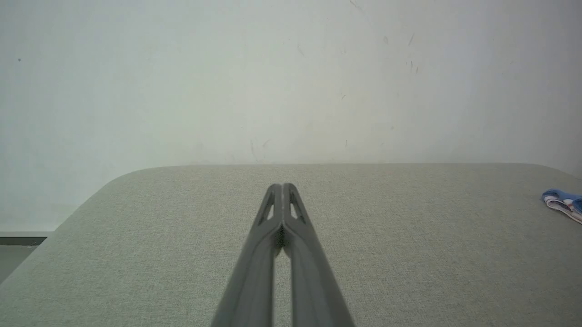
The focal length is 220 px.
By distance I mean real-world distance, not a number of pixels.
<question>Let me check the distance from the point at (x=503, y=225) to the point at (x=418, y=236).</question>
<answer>13.7 centimetres</answer>
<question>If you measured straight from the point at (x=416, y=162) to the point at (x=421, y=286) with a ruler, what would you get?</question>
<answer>54.3 centimetres</answer>
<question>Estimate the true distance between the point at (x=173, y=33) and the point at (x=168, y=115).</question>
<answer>19.6 centimetres</answer>
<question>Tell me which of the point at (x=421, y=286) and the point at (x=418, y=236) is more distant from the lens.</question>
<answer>The point at (x=418, y=236)</answer>
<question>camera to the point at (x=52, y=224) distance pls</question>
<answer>71.9 centimetres</answer>
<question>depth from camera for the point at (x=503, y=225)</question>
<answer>30.0 centimetres</answer>
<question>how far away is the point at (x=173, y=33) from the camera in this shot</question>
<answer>49.6 centimetres</answer>
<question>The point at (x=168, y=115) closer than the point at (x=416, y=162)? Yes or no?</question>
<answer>Yes</answer>
